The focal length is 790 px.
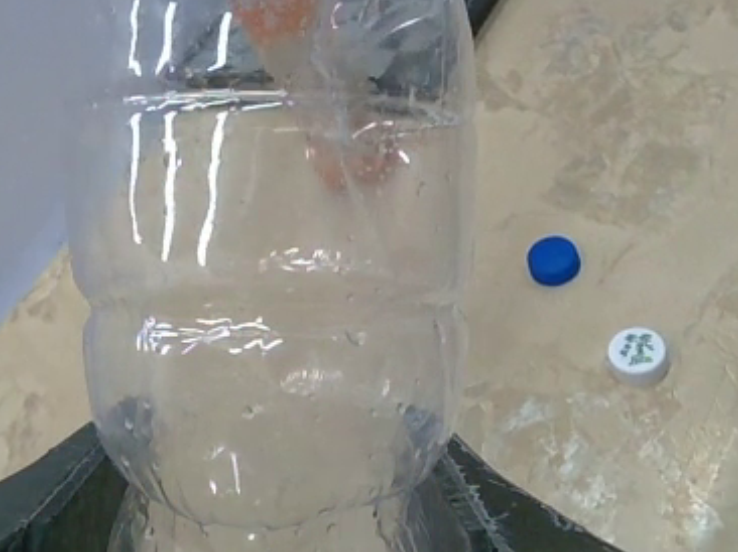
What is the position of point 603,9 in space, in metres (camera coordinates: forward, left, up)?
(0.626, -0.181, 0.207)

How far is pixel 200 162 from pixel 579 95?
0.527m

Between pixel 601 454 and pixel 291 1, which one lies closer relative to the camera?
pixel 291 1

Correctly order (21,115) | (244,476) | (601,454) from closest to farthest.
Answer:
(244,476), (601,454), (21,115)

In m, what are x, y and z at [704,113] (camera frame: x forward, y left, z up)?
(0.522, -0.216, 0.104)

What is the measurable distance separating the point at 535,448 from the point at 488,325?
0.087 metres

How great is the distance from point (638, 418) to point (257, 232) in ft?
1.192

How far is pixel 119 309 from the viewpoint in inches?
3.64

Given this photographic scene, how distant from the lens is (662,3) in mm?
605

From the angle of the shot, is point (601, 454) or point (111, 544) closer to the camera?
point (111, 544)

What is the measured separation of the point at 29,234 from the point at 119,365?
0.677m

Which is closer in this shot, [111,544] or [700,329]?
[111,544]

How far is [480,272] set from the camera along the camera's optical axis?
0.506 meters

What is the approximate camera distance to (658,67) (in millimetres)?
565

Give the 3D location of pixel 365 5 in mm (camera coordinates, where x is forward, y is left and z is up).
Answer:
(95, 0, 33)

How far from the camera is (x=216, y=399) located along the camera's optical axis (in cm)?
8.8

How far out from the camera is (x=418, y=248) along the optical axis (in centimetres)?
9.5

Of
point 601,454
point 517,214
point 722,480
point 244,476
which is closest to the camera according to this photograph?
point 244,476

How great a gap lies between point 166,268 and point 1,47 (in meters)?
0.665

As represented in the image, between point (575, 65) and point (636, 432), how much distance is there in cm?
30.4

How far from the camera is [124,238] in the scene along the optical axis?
9.1cm

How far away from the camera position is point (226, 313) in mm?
89

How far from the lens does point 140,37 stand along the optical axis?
0.093m
